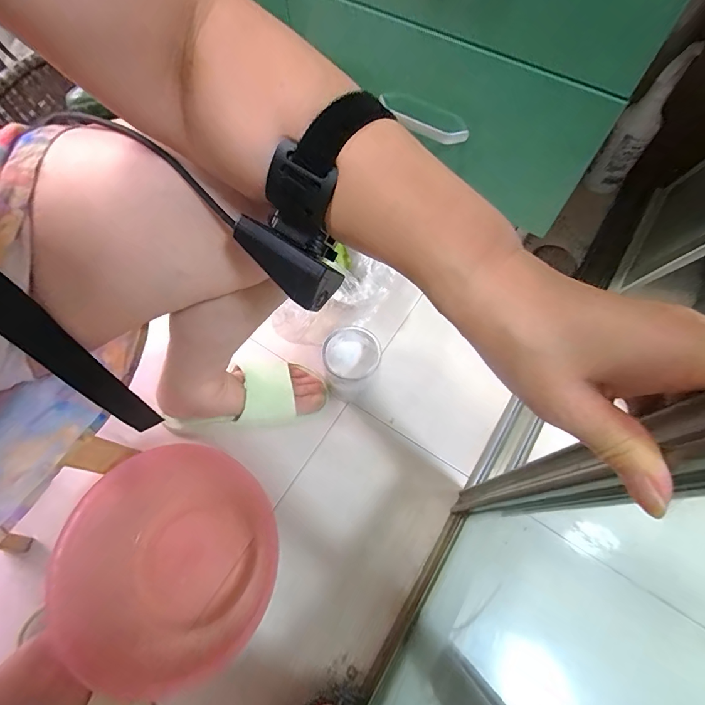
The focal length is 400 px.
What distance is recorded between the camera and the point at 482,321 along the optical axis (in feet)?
0.590

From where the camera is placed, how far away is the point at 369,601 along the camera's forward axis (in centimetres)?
52.3

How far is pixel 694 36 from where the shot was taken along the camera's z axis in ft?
1.753

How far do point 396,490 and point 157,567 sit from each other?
0.335 m

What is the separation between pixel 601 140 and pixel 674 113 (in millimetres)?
114

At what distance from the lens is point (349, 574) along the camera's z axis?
539mm

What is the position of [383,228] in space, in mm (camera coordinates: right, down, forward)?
(15, -61, 199)

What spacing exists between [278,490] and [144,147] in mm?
451

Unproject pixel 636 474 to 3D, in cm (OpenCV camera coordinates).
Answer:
(11.9, 5.1, 17.0)

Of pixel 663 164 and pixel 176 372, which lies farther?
pixel 663 164

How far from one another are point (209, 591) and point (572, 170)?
38.01 inches

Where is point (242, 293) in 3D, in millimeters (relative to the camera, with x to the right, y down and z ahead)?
(-99, -53, 362)

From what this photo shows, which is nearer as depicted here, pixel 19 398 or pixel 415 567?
pixel 19 398

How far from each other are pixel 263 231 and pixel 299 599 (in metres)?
0.484

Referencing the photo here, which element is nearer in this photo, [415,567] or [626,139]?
[415,567]

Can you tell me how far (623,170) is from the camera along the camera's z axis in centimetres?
75.3

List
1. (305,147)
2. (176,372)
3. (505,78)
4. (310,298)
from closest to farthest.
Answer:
(305,147) → (310,298) → (176,372) → (505,78)

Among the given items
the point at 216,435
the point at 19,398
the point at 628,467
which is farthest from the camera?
the point at 216,435

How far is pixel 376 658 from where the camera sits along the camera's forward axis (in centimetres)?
49.0

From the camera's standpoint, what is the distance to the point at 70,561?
19.70 inches

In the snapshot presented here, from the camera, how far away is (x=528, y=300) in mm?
167

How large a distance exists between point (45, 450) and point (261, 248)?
357mm

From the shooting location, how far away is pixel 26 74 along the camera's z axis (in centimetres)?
79.3
